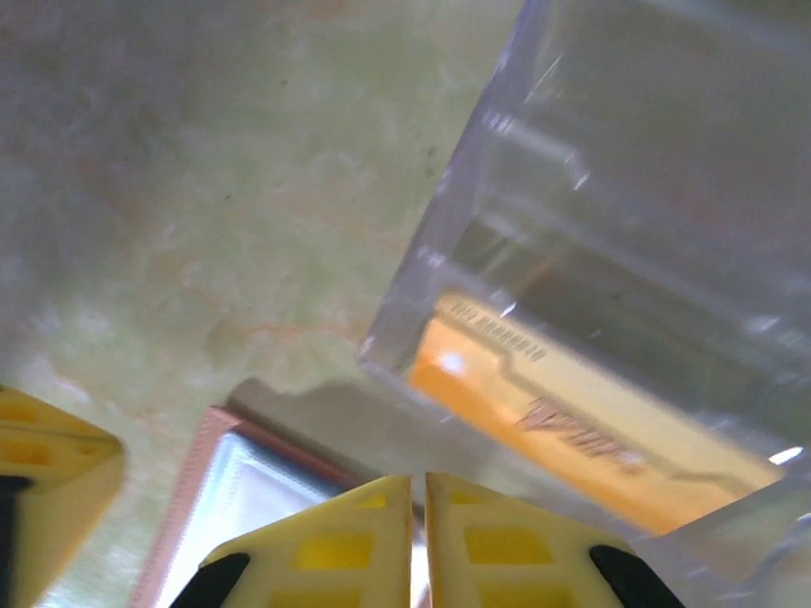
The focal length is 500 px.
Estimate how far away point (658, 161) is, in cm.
15.0
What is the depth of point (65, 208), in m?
0.208
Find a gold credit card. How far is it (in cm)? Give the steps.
Pixel: (606, 436)
Edges: (424, 332), (724, 505)
Apparent size = √((724 - 424)² + (505 - 332)²) = 346 px
Actual size ≈ 8.5 cm
Depth = focal length · actual size / apparent size = 500 · 8.5 / 346 = 12.3 cm
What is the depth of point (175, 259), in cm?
19.5
